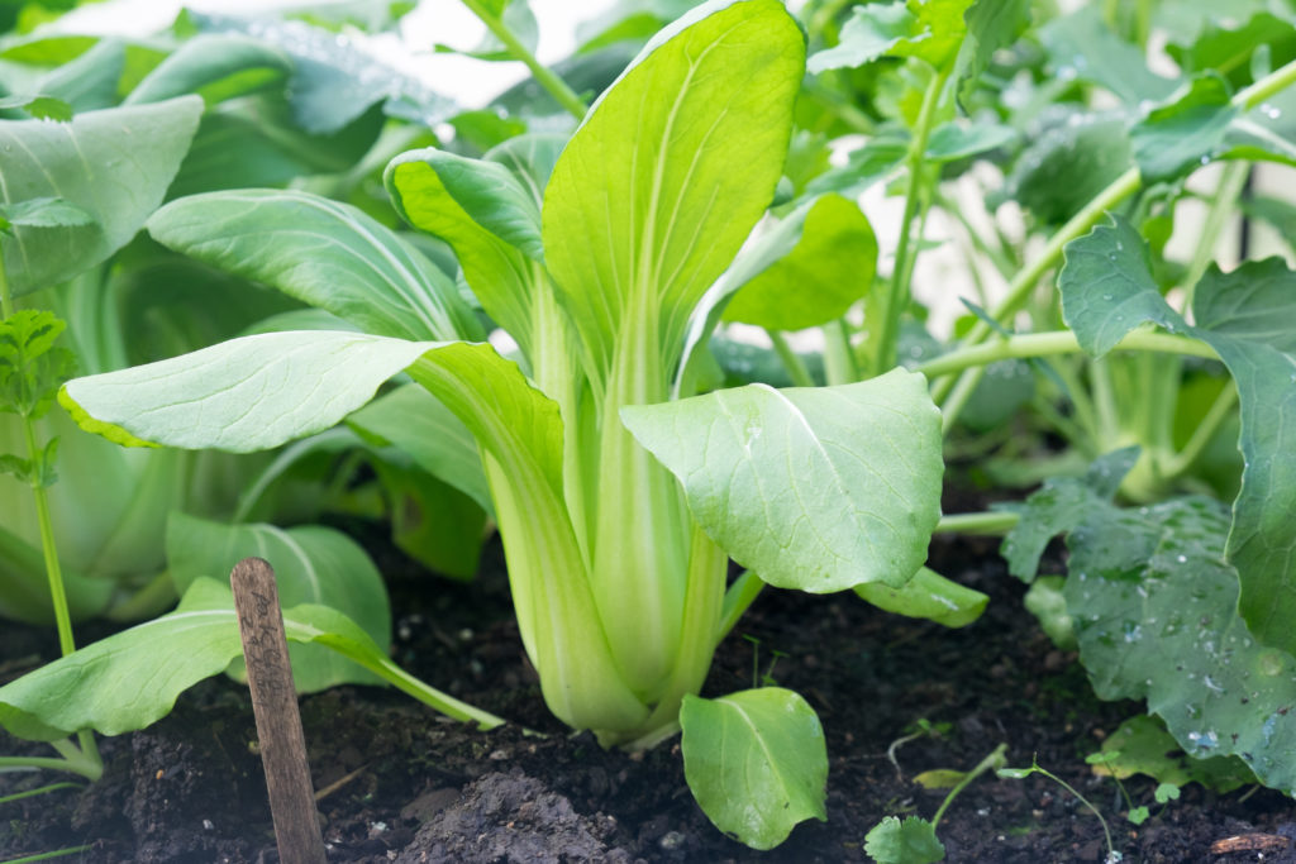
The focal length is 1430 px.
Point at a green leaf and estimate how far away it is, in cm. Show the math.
Position in the image: (239, 390)
Endpoints: (74, 416), (439, 345)
Size in the image = sqrt((439 - 74)^2 + (416 - 345)^2) = 372 px
True size: about 9.4 cm
Depth = focal length * true size / size in the image = 1430 * 9.4 / 372 = 36.1 cm
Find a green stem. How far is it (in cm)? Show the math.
Position in the image: (906, 224)
Endpoints: (880, 372), (939, 71)
Size in the image = sqrt((939 - 880)^2 + (372 - 71)^2) = 307 px
True size: about 12.3 cm
Depth = focal length * true size / size in the image = 1430 * 12.3 / 307 = 57.3 cm
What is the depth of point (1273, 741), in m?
0.443
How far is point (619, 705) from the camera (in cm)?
46.0
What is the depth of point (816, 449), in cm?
38.1
